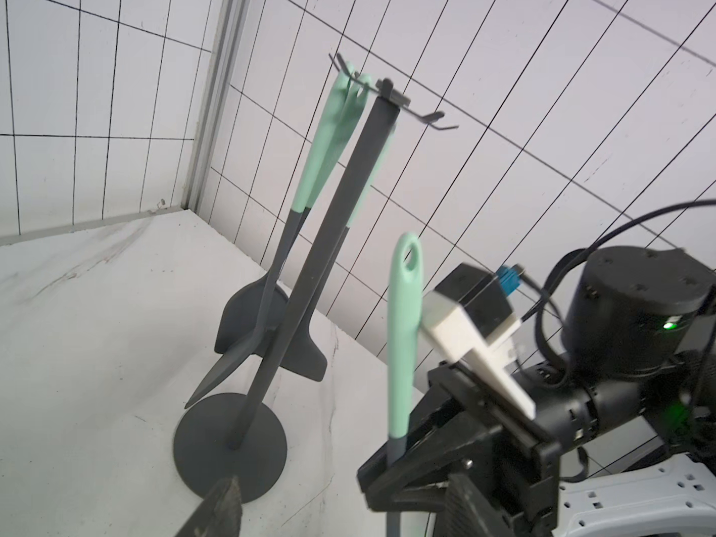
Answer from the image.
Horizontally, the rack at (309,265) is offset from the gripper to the left.
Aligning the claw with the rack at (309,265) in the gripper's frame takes 0.024 meters to the left and 0.020 meters down.
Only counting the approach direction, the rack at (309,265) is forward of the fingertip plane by 0.207 meters.
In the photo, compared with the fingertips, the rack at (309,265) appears higher.
